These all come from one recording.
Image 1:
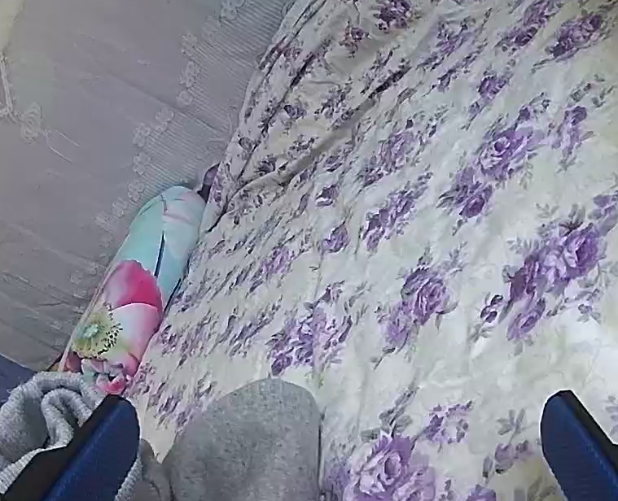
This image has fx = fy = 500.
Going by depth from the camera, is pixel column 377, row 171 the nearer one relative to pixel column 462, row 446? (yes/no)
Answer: no
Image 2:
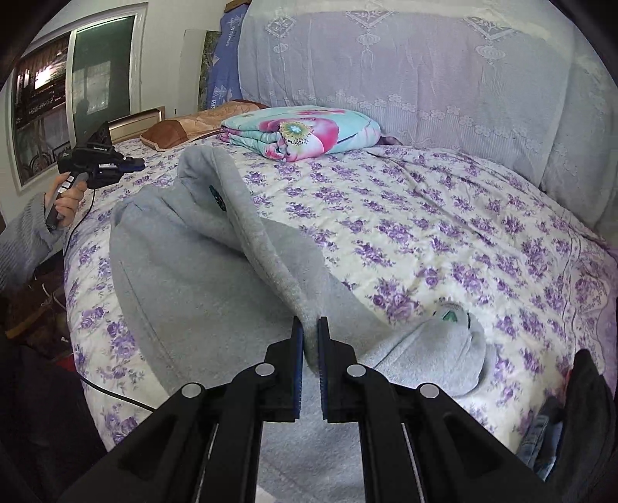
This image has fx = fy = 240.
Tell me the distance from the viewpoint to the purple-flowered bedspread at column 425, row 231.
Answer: Maybe 429 mm.
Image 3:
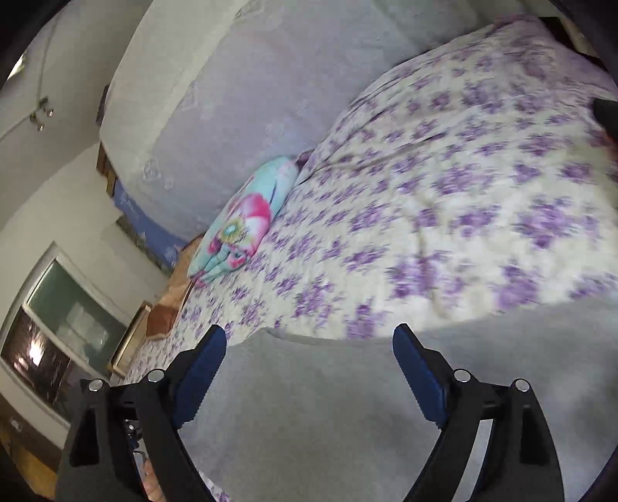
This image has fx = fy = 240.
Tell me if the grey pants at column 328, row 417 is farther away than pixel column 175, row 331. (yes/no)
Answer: no
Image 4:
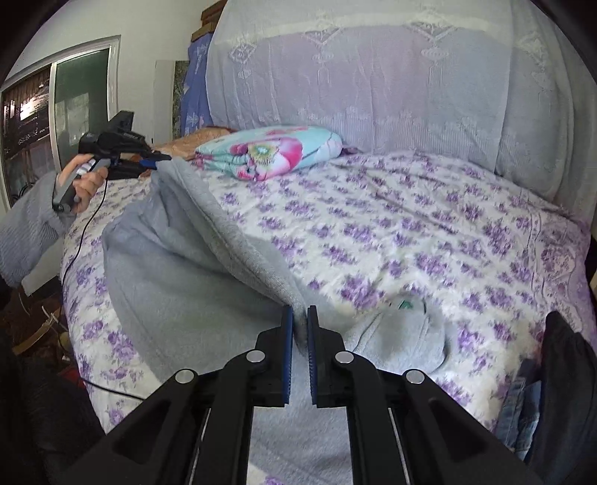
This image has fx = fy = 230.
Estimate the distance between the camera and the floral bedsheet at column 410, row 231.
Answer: 470 mm from the camera.
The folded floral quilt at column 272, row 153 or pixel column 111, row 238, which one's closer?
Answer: Pixel column 111, row 238 is closer to the camera.
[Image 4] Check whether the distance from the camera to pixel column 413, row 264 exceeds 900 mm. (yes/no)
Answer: no
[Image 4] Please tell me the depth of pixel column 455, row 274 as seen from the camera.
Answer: 352 mm, roughly.
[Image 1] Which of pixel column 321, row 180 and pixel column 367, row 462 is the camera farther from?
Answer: Pixel column 321, row 180.
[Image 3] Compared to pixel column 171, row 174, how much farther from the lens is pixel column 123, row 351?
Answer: by 330 mm
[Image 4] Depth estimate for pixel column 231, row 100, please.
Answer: It's 1035 mm away.
